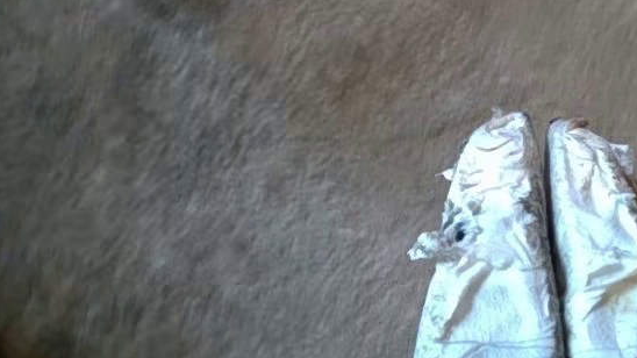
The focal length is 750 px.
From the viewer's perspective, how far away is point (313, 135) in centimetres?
52.8

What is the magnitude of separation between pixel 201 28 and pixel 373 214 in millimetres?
170

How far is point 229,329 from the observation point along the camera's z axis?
22.49 inches

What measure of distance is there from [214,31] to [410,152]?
0.153 m

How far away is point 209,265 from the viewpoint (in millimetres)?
561

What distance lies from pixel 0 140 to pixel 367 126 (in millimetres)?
246

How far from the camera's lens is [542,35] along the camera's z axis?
490 millimetres

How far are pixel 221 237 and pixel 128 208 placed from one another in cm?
6.6

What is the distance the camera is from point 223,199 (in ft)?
1.795

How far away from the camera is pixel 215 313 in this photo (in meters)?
0.569

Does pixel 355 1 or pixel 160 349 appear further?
pixel 160 349

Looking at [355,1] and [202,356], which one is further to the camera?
[202,356]

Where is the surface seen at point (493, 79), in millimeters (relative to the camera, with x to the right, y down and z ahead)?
(119, -68, 502)

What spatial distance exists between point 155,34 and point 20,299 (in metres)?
0.218

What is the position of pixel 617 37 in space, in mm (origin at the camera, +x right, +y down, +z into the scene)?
(203, -97, 484)

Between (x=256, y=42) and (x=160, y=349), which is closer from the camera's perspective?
(x=256, y=42)

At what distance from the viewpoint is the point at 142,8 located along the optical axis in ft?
1.709

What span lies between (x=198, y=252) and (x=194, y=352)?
3.10 inches

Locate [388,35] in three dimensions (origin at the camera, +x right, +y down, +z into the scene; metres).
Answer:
(0.048, -0.096, 0.505)

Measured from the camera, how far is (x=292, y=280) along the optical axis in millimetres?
556

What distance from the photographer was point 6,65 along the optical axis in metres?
0.541
